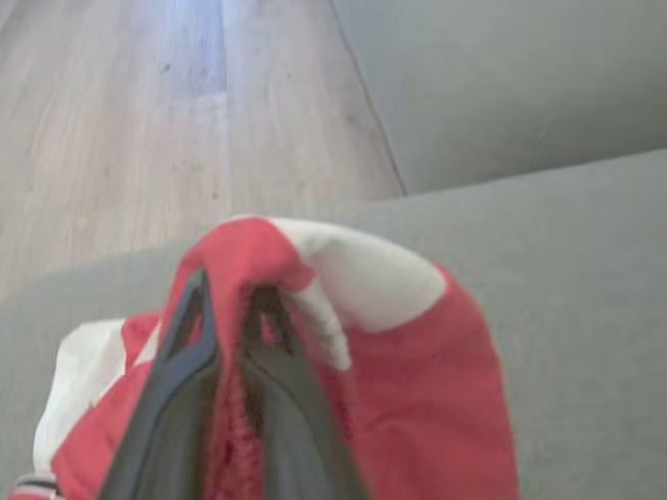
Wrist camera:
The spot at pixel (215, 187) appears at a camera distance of 94 cm.
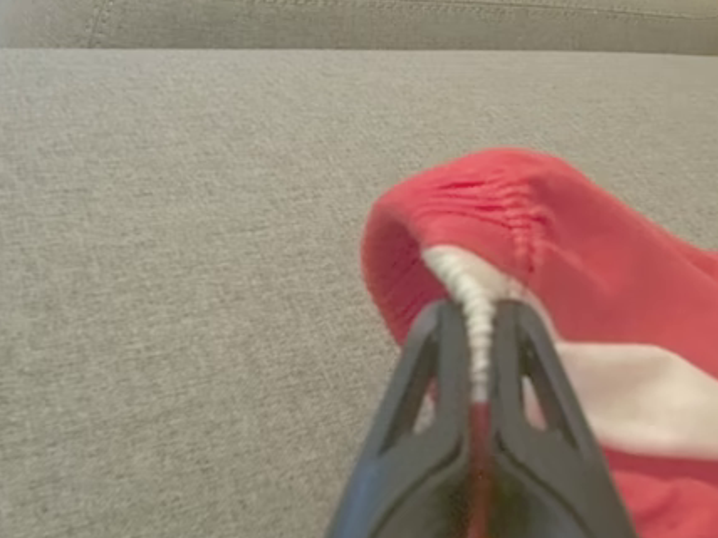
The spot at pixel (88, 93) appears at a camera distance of 30 cm.
